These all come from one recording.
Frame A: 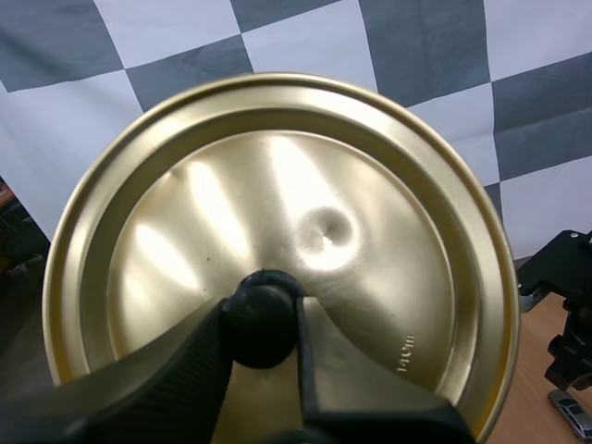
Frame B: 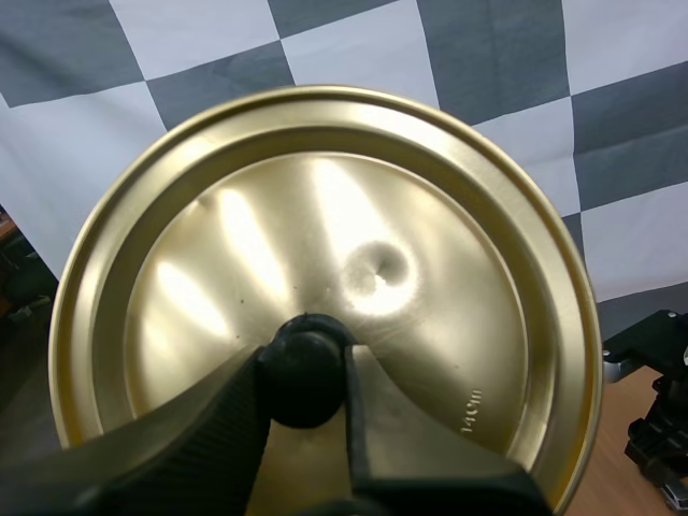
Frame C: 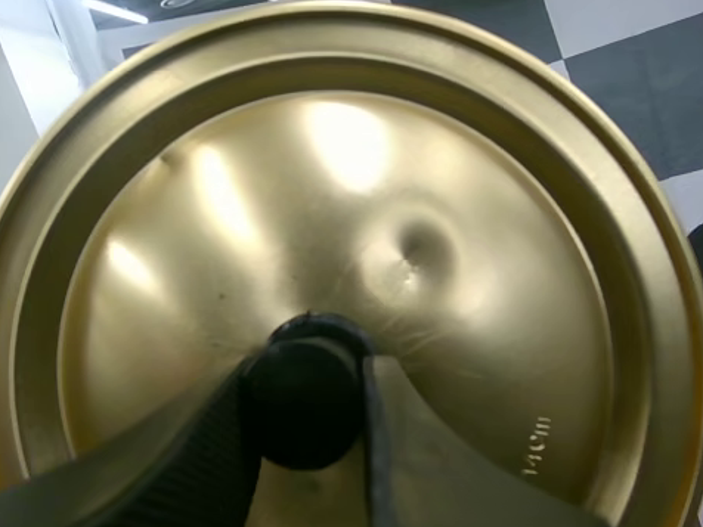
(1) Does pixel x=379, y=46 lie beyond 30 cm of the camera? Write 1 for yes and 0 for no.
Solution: 0
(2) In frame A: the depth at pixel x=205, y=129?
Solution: About 15.3 cm from the camera.
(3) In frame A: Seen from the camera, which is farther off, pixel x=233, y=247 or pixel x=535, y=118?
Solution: Pixel x=535, y=118 is further away.
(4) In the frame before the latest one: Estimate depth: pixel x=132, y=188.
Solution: Approximately 15.1 cm.
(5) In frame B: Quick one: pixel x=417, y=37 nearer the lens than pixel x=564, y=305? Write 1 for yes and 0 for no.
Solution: 0
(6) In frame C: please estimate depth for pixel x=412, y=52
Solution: About 14.5 cm from the camera.
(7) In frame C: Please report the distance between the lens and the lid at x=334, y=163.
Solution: The lid at x=334, y=163 sits about 15.2 cm away.
